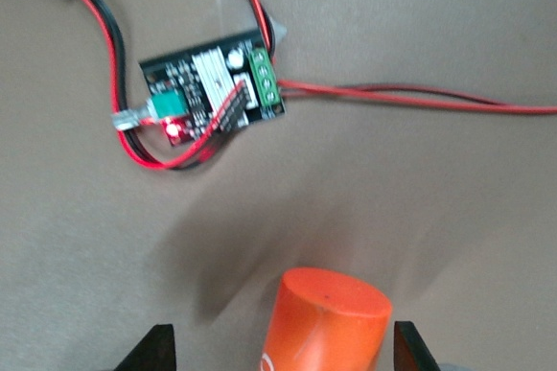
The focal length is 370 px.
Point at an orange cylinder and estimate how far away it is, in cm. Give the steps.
Position in the image: (331, 316)
Opposite edges: (266, 337), (375, 366)
Size in the image = √((375 − 266)² + (366 − 337)²) = 113 px
Real size ≈ 4.2 cm
Distance from the camera = focal length × real size ÷ size in the image = 370 × 4.2 ÷ 113 = 13.8 cm
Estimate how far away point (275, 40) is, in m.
0.155
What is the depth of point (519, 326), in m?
0.190
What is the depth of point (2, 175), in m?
0.146
